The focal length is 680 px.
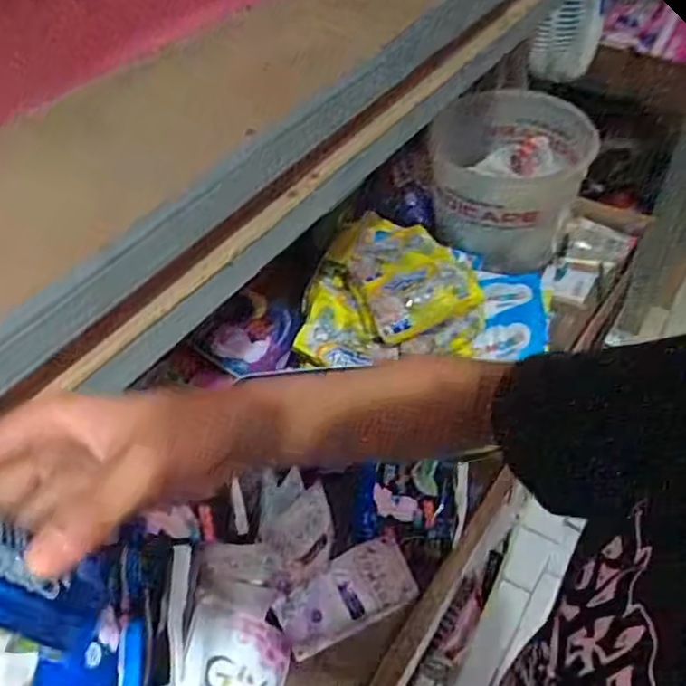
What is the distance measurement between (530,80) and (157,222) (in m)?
1.248

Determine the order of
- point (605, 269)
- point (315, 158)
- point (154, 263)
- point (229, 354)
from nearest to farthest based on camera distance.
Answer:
point (154, 263) < point (315, 158) < point (229, 354) < point (605, 269)

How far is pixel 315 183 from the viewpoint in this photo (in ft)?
1.939

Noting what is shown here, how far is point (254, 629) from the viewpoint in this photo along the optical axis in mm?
706

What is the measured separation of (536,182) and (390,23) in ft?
1.194

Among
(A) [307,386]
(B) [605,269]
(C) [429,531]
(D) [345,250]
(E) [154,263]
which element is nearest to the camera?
(A) [307,386]

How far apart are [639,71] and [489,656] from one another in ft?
4.879

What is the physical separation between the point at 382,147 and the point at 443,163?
54.3 cm

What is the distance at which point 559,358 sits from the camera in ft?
1.607

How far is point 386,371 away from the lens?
462 millimetres

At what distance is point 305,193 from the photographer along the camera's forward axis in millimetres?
584

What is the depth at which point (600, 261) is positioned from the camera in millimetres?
1191

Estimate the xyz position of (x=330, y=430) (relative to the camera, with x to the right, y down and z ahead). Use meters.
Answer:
(-0.008, 0.054, 0.418)

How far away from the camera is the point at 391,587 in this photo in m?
0.757

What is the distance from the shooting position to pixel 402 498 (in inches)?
29.89

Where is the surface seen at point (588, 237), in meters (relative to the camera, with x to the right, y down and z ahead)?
(0.433, -0.186, 1.196)

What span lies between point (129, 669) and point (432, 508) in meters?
0.352

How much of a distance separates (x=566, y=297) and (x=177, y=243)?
788 millimetres

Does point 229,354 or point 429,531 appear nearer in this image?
point 429,531

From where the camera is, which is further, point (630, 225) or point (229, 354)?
point (630, 225)

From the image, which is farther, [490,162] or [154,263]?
[490,162]

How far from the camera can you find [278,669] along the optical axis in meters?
0.697

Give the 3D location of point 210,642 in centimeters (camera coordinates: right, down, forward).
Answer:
(-13.1, 29.6, 67.2)
